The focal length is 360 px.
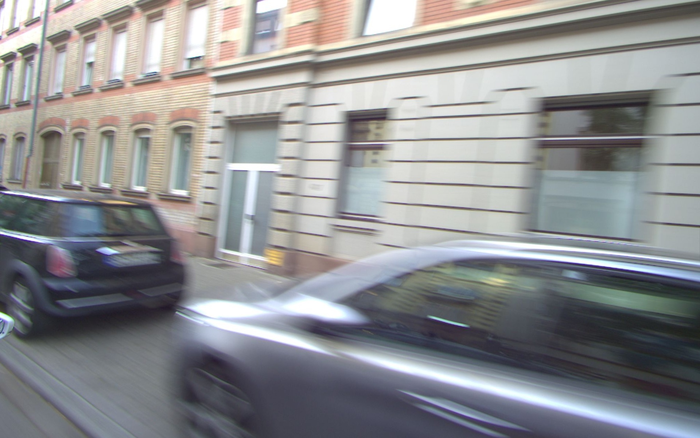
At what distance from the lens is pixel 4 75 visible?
57.8 feet

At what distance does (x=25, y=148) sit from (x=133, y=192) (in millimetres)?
9255

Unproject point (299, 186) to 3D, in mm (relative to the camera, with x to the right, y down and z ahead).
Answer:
(-1102, -874, 7693)

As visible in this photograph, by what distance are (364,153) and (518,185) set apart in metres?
3.28

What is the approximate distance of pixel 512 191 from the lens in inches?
219

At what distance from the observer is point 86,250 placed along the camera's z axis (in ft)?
11.8

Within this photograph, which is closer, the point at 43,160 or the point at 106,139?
the point at 106,139

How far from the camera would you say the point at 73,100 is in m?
13.5

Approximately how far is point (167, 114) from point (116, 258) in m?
7.89

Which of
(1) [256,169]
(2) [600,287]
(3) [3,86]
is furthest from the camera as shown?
(3) [3,86]

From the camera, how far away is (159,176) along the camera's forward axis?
411 inches

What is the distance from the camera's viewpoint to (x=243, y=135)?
8881mm

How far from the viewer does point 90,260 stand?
144 inches

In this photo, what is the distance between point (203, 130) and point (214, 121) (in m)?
0.74

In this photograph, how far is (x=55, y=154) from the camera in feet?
47.8

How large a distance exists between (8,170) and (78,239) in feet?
60.1

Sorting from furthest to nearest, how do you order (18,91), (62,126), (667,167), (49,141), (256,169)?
(18,91)
(49,141)
(62,126)
(256,169)
(667,167)

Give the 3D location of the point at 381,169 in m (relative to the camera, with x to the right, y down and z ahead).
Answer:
(0.60, -1.13, 7.10)

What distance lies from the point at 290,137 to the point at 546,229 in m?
5.20

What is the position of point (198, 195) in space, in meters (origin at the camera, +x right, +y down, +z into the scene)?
(-4.05, -0.86, 9.50)

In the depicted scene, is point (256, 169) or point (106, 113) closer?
point (256, 169)

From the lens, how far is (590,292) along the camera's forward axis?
55.6 inches
